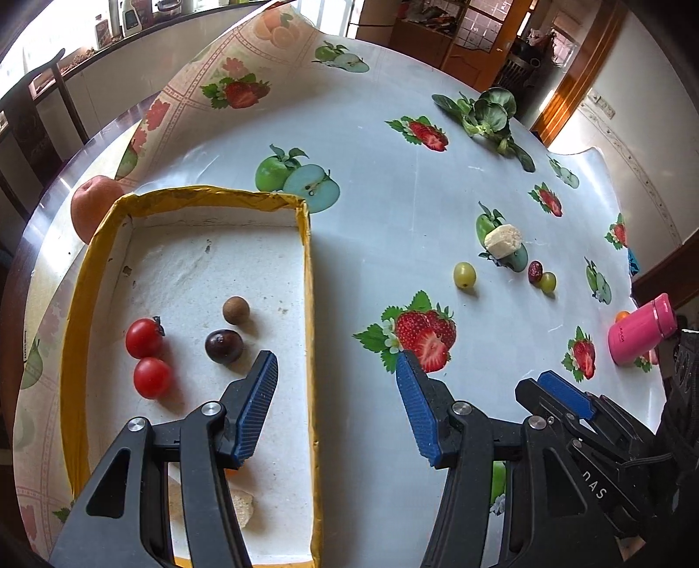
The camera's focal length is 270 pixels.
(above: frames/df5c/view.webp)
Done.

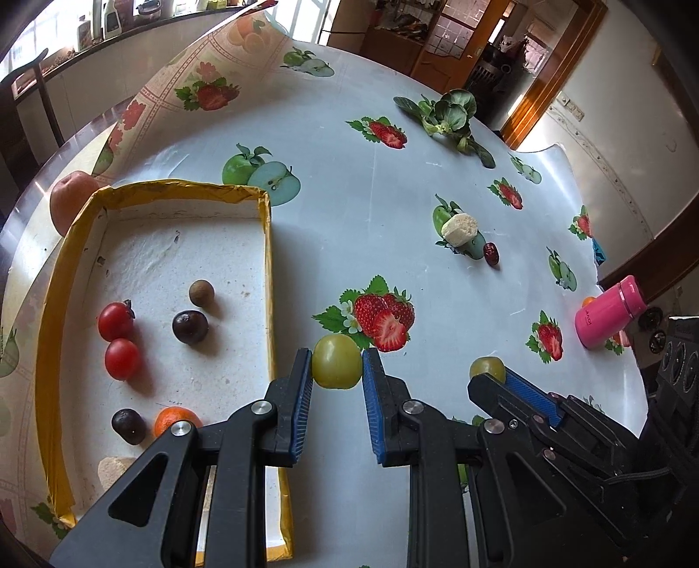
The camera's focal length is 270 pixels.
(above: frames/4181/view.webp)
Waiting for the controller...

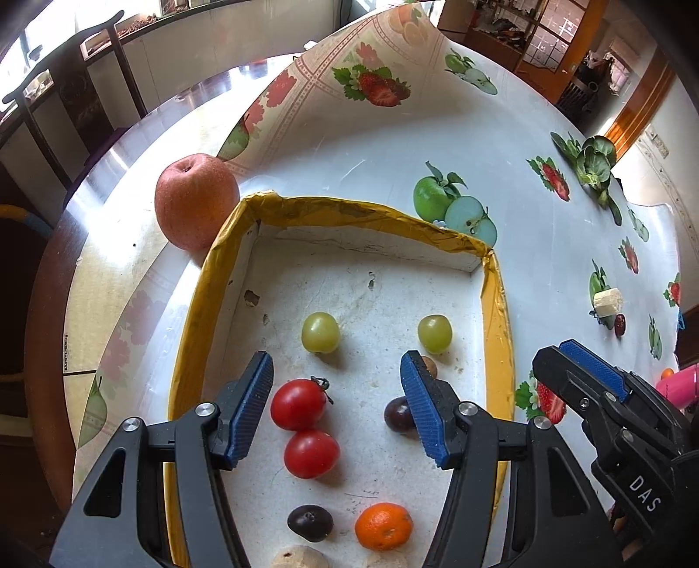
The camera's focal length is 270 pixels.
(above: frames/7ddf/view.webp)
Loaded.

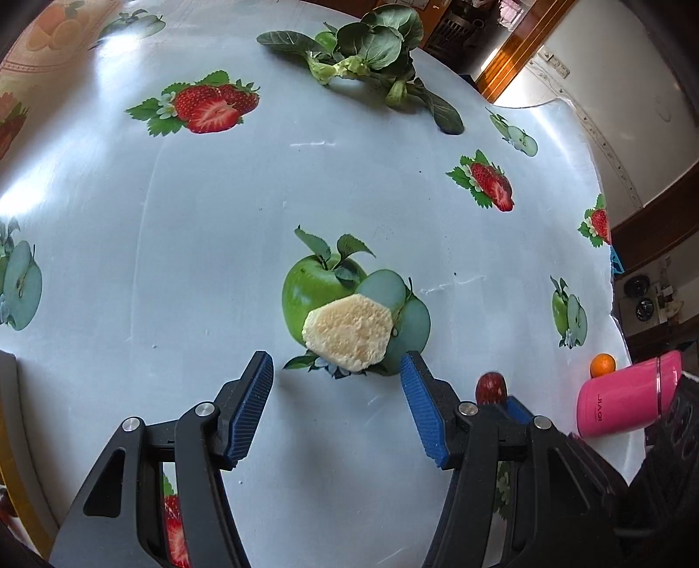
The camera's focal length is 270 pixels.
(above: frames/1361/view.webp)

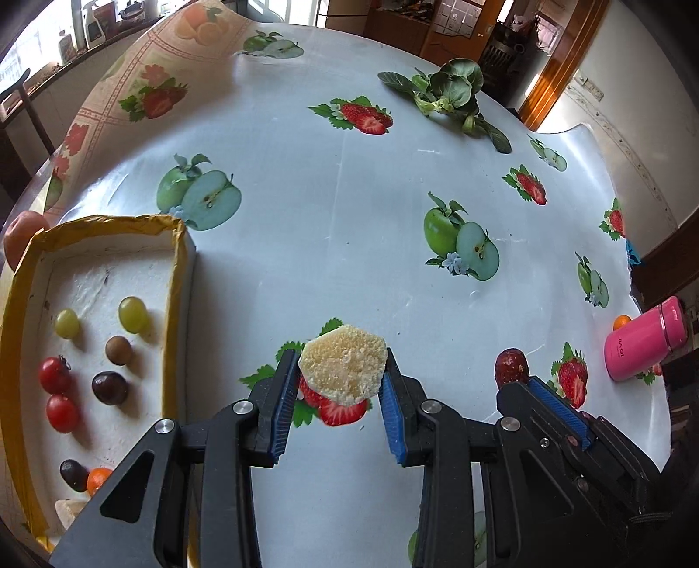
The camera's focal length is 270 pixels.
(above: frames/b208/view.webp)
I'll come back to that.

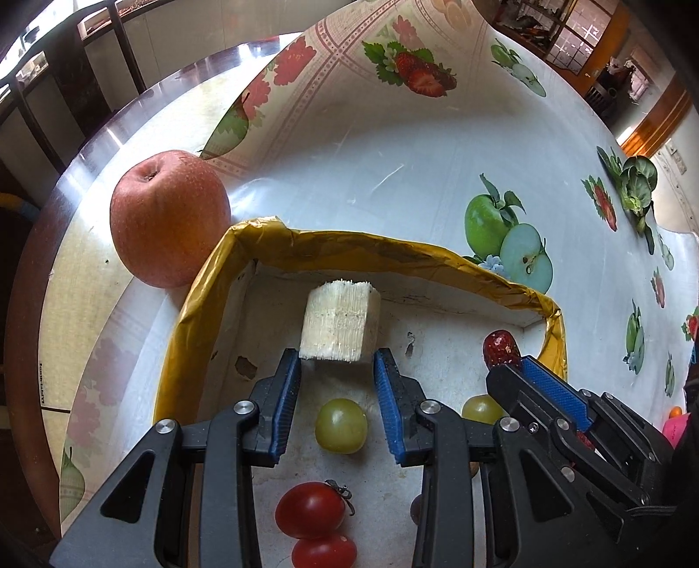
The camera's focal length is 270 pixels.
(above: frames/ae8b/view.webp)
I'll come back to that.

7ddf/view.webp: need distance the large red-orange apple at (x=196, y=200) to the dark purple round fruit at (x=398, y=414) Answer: roughly 18.4 cm
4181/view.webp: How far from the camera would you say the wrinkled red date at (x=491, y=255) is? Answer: roughly 30.2 cm
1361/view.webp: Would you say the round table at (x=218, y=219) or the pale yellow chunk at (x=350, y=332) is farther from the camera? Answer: the round table
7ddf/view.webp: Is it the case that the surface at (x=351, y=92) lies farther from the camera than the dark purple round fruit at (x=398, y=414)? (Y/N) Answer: Y
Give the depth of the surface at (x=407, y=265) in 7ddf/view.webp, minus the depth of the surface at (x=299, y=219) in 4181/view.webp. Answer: -6.2 cm
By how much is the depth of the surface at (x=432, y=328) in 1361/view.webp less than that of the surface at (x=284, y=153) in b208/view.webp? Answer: 6.6 cm
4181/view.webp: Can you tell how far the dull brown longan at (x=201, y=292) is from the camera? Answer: roughly 18.7 cm
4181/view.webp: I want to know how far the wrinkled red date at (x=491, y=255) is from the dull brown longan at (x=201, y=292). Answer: roughly 32.5 cm
